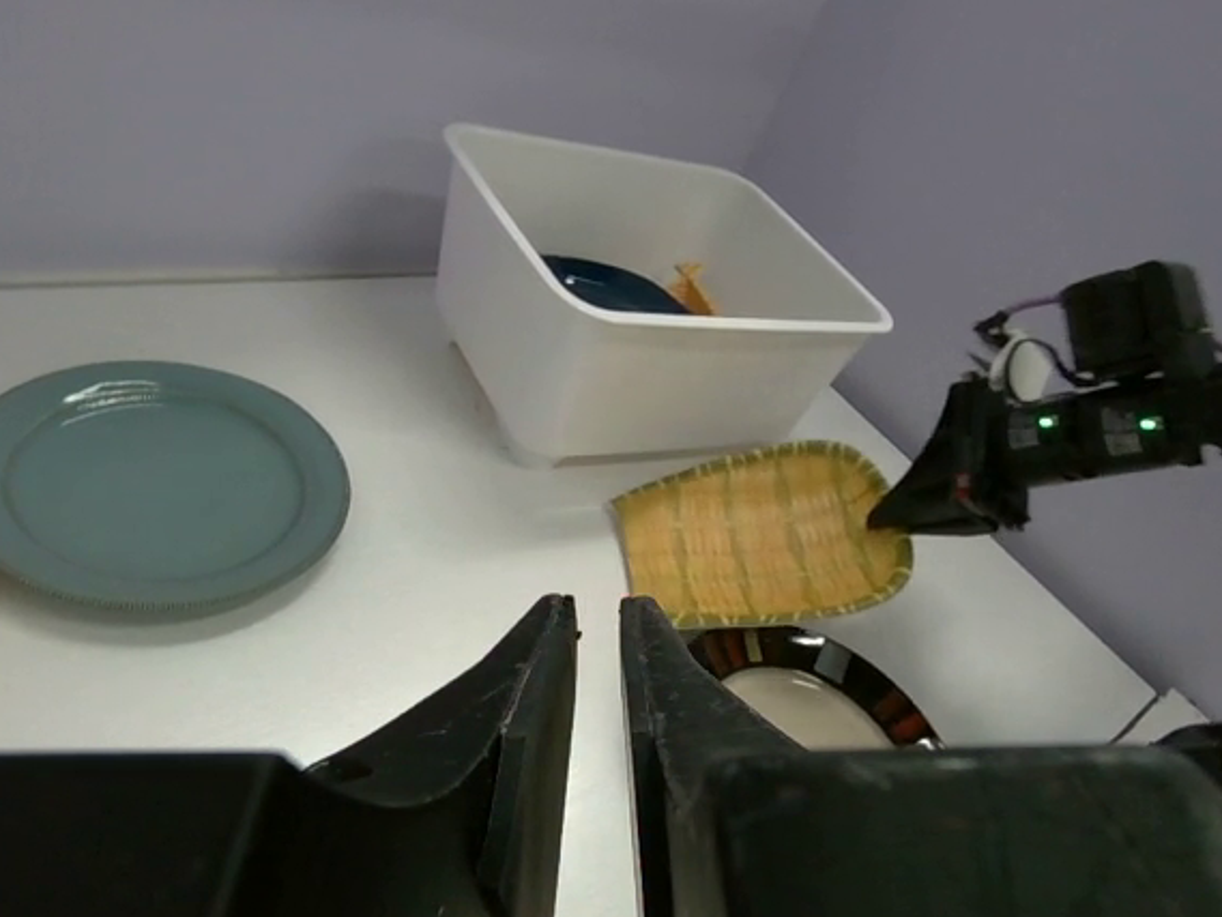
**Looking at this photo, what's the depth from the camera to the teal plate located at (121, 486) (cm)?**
Close to 50.5 cm.

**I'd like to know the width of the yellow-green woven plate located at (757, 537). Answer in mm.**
Close to 179 mm.

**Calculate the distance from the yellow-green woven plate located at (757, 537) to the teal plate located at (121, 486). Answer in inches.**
I get 16.8 in.

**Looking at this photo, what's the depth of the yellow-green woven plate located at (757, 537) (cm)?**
It's about 63.3 cm away.

